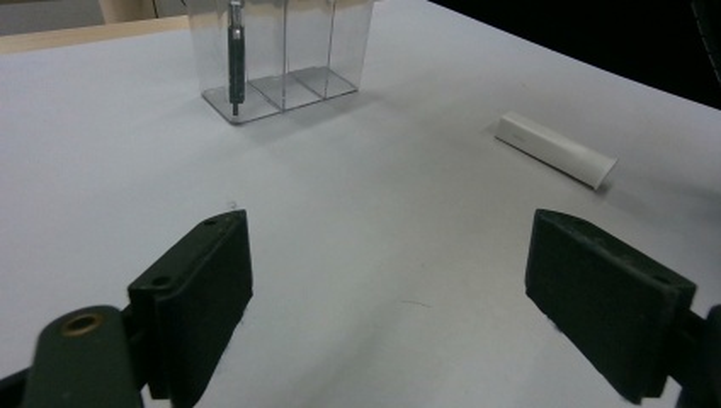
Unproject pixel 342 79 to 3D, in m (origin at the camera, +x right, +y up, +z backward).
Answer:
(-0.015, 0.108, -0.317)

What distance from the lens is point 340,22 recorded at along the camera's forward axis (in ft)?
0.909

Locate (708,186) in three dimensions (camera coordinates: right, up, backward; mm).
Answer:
(294, 15, -310)

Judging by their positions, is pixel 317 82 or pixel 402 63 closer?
pixel 317 82

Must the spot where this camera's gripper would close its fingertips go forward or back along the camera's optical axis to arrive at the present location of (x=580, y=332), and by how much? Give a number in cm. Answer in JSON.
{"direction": "back", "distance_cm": 3.2}

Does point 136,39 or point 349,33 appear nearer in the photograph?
point 349,33

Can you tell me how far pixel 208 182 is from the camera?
0.737ft

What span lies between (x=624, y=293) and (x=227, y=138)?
9.76 inches

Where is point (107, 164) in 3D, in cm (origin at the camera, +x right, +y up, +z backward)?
(-15.4, 2.5, -22.4)

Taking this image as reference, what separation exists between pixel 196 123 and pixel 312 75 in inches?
3.72

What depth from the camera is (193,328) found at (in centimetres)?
6.8

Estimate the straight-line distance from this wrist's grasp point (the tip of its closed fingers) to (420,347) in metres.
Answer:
0.081

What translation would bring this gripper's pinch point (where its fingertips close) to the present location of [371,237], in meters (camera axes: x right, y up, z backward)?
(-0.003, -0.011, -0.098)

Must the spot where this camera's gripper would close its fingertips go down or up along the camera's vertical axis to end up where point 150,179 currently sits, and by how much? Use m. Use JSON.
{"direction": "up", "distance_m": 0.022}

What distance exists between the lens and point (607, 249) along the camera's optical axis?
0.249ft

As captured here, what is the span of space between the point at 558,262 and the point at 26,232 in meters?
0.231

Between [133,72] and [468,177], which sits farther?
[133,72]

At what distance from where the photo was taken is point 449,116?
33.3cm

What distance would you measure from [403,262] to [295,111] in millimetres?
165

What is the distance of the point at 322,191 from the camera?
0.235 m

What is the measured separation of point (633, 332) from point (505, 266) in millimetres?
146

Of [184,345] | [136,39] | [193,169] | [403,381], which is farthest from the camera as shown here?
[136,39]

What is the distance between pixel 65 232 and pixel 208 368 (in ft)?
0.529

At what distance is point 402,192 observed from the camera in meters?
0.245

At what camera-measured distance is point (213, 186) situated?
224 millimetres

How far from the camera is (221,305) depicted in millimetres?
80

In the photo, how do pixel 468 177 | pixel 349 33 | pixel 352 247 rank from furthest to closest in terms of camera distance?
pixel 349 33 → pixel 468 177 → pixel 352 247
